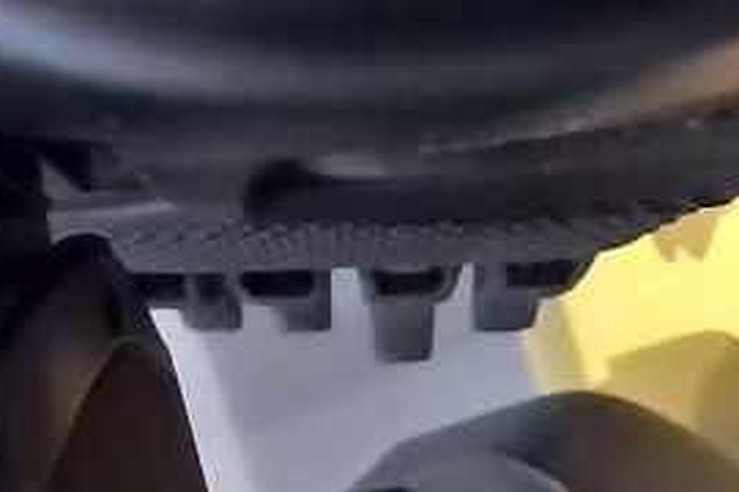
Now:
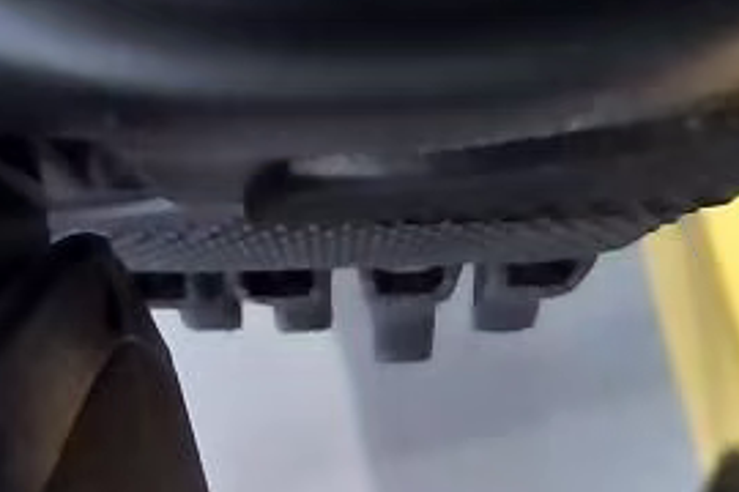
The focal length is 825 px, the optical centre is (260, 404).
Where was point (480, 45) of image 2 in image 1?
on the gripper
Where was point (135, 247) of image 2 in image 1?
on the gripper
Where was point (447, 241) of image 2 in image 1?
on the gripper
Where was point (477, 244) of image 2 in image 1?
on the gripper
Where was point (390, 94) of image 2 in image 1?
on the gripper
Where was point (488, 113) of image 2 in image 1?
on the gripper
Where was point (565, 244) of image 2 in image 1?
on the gripper
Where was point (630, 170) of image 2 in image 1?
on the gripper
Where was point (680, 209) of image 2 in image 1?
on the gripper
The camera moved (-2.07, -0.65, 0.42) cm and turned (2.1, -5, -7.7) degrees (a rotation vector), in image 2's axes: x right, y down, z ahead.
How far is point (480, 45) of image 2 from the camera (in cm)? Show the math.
In image 1: it moves with the camera, so can't triangulate
Estimated depth ≈ 5.3 cm
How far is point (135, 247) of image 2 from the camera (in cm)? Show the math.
In image 1: it moves with the camera, so can't triangulate
Estimated depth ≈ 9.2 cm
